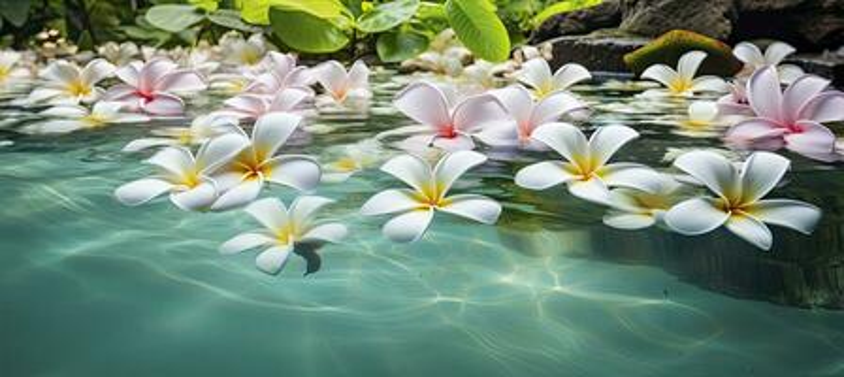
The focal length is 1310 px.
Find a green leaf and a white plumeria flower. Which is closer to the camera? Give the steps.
Green leaf: at (306, 31), depth ≈ 128.3 cm
White plumeria flower: at (739, 198), depth ≈ 69.6 cm
Depths: 69.6 < 128.3
Closer to the camera: white plumeria flower
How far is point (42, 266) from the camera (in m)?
0.67
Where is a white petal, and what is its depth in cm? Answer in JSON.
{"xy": [696, 217], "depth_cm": 68.4}
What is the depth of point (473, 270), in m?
0.67
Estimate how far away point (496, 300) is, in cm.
64.2
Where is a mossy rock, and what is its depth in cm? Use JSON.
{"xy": [682, 46], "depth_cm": 127.4}
